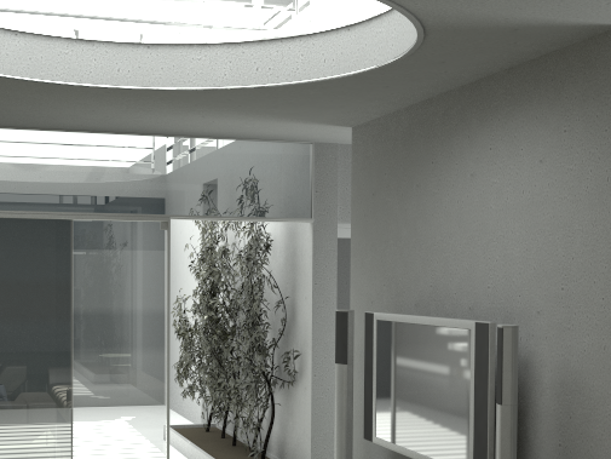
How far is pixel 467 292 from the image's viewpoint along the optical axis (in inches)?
223

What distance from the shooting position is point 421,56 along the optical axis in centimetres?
507

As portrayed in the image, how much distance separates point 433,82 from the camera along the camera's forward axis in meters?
5.74

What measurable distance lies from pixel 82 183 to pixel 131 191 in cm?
35

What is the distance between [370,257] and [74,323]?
7.18 feet

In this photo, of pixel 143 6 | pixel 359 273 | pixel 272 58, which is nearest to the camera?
pixel 143 6

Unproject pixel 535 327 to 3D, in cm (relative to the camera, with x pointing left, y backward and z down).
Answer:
(-107, -500, 46)

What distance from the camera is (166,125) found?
7386mm

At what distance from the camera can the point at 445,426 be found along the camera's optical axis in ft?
17.6

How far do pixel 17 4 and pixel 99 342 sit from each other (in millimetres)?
2999

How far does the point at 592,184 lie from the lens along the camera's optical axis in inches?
181

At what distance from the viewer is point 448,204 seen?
5.93m

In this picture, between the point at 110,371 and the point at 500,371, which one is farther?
the point at 110,371

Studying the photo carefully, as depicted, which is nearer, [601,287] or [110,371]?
[601,287]

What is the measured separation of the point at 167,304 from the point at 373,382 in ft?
6.70

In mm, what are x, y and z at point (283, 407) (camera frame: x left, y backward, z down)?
(180, -8806, 1474)

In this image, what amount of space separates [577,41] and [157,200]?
152 inches

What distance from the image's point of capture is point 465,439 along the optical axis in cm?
515

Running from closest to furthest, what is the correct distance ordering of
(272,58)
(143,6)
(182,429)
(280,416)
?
(143,6) < (272,58) < (280,416) < (182,429)

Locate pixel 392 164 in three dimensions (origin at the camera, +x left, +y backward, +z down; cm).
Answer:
(-54, -671, -40)

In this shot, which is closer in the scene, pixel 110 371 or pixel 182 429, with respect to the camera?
pixel 110 371

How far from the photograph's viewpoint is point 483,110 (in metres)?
5.58

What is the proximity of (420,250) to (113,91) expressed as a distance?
1.97 metres
